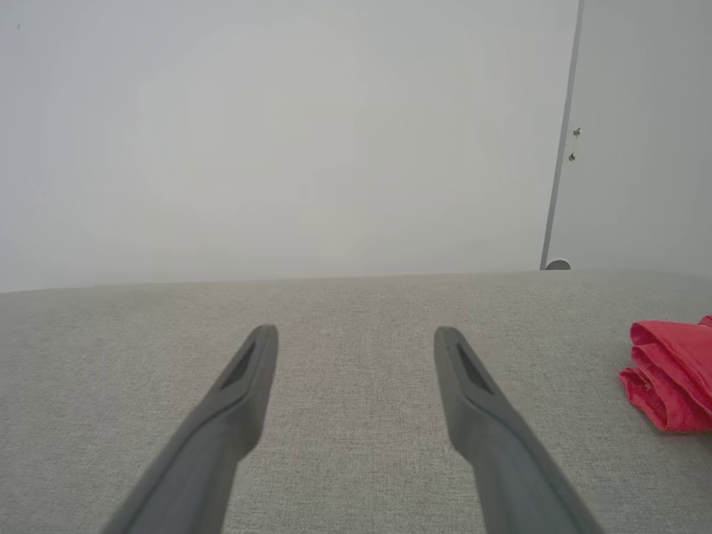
- the spot at (422, 114) rearward offset from the spot at (611, 294): 6.8in.
- Euclidean the spot at (455, 13)–the spot at (549, 490): 22.8in.
- closest between the spot at (549, 490) and the spot at (553, 191): The spot at (549, 490).
- distance from camera to the spot at (6, 71): 21.8in.
- the spot at (455, 13) camera depth: 19.8in.
- point-to-point distance the spot at (422, 114)–the spot at (660, 223): 15.6in.
- the spot at (660, 223) z distance from camera: 23.5in.
